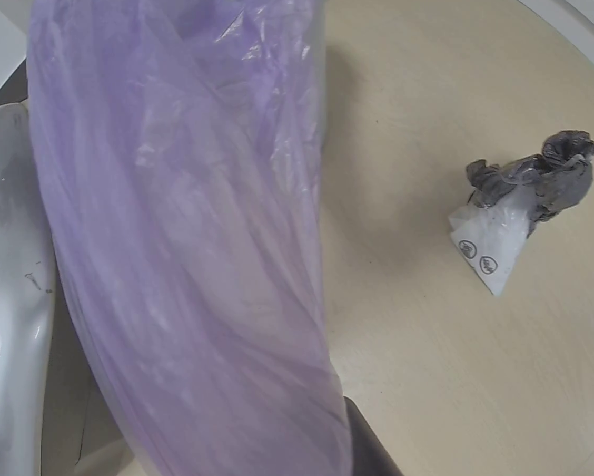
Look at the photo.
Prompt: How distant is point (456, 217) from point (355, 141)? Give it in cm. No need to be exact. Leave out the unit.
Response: 17

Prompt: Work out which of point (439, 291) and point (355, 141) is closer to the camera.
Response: point (439, 291)

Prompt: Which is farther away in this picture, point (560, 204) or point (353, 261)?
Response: point (353, 261)

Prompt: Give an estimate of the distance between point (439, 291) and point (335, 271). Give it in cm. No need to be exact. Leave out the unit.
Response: 13

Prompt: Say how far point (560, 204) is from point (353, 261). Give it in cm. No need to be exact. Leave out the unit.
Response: 23

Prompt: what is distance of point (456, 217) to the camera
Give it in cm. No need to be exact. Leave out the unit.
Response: 29

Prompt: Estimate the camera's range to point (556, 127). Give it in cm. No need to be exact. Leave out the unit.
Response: 32

